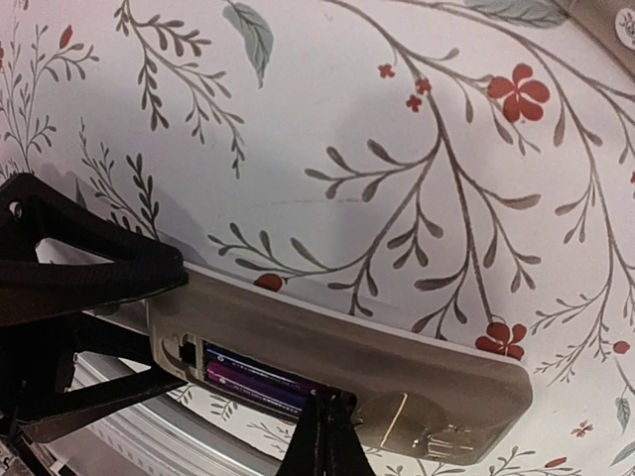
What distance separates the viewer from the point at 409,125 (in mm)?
79

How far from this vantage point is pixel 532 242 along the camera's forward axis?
8.0 cm

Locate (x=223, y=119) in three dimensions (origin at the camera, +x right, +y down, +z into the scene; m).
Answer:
(-0.028, -0.034, 0.092)

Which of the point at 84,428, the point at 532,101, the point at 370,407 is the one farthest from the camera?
the point at 84,428

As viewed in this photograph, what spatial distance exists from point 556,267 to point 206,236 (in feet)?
0.356

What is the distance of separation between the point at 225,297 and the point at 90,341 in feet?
0.267

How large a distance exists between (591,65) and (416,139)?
0.053 meters

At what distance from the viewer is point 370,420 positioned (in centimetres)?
9.0

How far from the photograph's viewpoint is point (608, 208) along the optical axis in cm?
6.9

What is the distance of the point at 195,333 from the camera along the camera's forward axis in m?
0.097

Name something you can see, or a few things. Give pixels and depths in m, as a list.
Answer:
- batteries (253, 382): 0.097 m

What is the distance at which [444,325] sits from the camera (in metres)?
0.096

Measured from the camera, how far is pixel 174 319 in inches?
3.89

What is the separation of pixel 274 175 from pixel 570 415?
14.1 centimetres

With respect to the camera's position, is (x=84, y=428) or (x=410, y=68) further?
(x=84, y=428)

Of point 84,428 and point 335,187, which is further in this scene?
point 84,428

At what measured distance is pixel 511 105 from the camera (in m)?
0.070

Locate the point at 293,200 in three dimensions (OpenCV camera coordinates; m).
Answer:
(-0.007, -0.010, 0.095)
